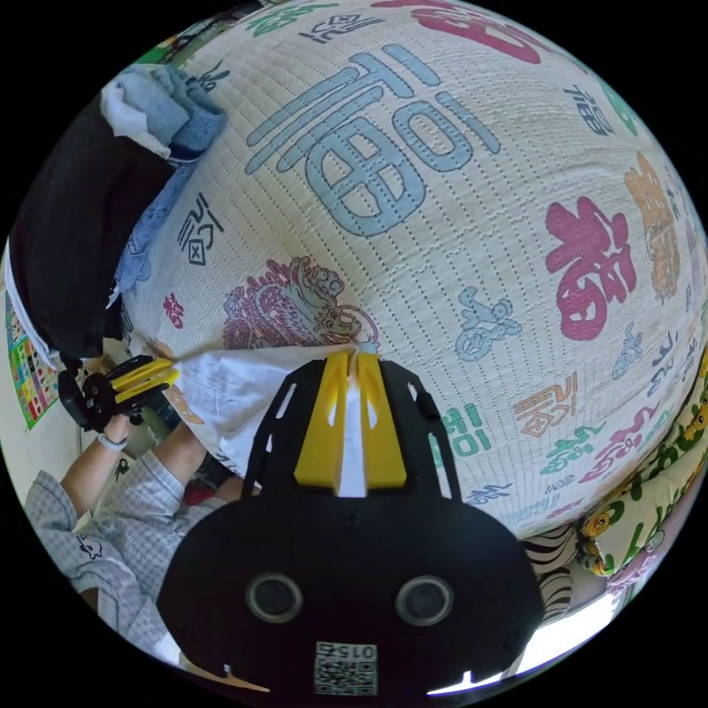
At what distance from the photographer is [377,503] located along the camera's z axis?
49 mm

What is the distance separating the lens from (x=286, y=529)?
4.2cm

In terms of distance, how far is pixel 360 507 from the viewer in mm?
48

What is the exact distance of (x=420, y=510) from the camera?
4.6 cm

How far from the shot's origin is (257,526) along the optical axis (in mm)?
41

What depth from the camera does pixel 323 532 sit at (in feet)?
0.137

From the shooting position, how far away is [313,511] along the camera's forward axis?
0.152 feet
